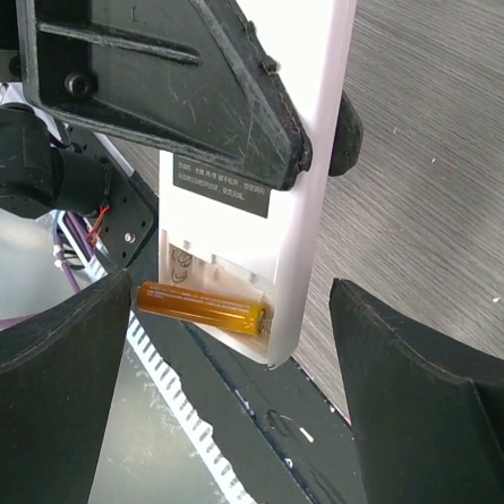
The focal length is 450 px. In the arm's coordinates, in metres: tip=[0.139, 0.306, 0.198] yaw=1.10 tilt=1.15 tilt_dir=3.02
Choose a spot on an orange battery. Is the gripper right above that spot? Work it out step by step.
Orange battery: pixel (206, 308)
Going straight down, the gripper lands at: (228, 285)
Error right in the picture: about 0.004 m
Error up in the picture: about -0.008 m
Picture right, in the arm's axes = (cos(yaw), sin(yaw)) = (cos(1.10), sin(1.10)) = (0.454, 0.891)
Picture up, in the arm's axes = (-sin(yaw), cos(yaw)) = (-0.891, 0.454)
Move = error right * picture right + error up * picture up = 0.004 * (0.454, 0.891) + (-0.008) * (-0.891, 0.454) = (0.009, 0.000) m
New position = tip + move = (0.139, 0.306) + (0.009, 0.000) = (0.148, 0.306) m
Distance to move = sqrt(0.009^2 + 0.000^2) = 0.009 m
Lined up (within 0.02 m)? 0.009 < 0.02, so yes
